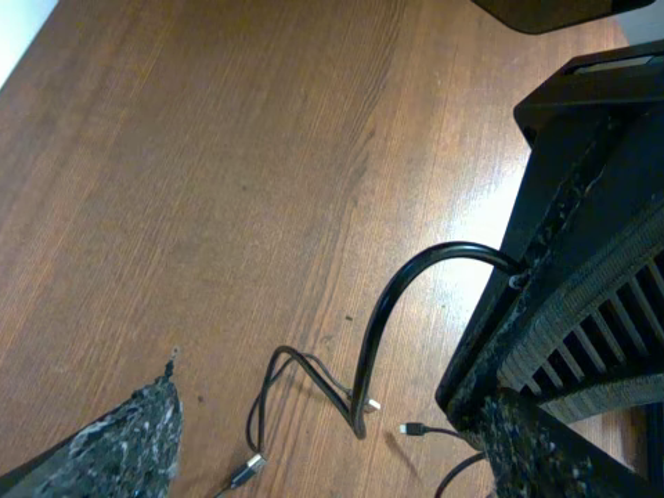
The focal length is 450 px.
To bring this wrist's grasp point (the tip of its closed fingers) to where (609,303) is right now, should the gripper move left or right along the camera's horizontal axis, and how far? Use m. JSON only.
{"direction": "right", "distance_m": 0.058}

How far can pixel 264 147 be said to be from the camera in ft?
1.656

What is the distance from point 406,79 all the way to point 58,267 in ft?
1.441

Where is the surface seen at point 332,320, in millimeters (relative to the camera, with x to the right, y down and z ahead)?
(1, 69, 438)

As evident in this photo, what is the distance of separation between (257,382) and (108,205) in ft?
0.787

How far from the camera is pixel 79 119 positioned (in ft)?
1.651

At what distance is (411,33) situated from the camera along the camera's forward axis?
1.914 feet

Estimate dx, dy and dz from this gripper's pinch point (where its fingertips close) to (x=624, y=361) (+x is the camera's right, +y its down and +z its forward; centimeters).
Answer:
(6.5, -0.8, 0.4)

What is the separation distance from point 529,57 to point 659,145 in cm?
58.7

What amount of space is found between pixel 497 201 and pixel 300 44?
30.9cm

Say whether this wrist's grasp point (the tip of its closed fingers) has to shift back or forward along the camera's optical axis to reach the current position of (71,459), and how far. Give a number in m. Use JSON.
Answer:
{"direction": "back", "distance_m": 0.032}

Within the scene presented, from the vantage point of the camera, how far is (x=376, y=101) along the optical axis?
539 millimetres

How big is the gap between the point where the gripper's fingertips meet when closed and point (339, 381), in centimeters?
33.5

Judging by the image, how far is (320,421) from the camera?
0.404m

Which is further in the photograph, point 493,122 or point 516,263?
point 493,122

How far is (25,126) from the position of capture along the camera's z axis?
1.627 ft

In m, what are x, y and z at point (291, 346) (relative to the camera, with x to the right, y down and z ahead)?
(-0.038, 0.092, 0.426)

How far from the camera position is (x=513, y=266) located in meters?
0.099

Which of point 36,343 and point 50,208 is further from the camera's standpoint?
point 50,208

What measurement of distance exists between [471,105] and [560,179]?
0.487 m

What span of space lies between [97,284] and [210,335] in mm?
122

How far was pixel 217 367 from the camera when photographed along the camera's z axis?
41.6cm

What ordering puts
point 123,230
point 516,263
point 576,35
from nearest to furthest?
point 516,263 → point 123,230 → point 576,35

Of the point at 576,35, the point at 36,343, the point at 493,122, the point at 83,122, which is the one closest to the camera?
the point at 36,343

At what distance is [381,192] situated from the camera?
493 mm

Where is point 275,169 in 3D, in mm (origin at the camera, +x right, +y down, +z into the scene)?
(-61, -87, 495)

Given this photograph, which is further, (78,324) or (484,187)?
(484,187)
